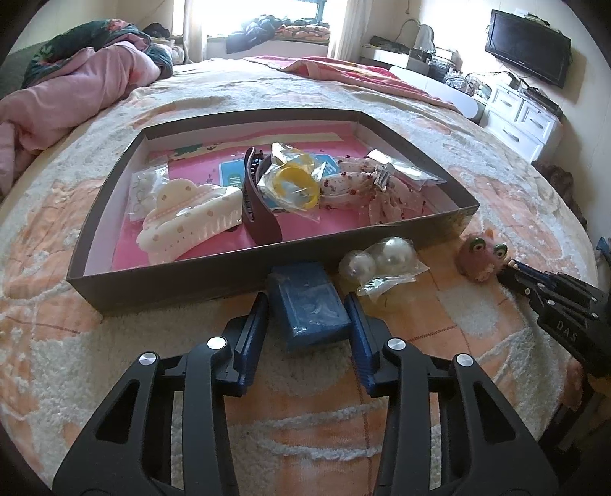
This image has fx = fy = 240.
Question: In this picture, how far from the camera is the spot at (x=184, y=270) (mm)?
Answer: 98

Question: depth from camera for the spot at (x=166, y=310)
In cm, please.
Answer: 11.4

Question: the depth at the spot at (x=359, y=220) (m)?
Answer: 0.174

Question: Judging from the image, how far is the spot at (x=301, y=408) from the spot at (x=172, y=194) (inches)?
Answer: 5.7

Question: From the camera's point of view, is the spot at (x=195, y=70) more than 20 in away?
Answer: yes

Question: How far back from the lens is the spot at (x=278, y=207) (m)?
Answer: 0.160

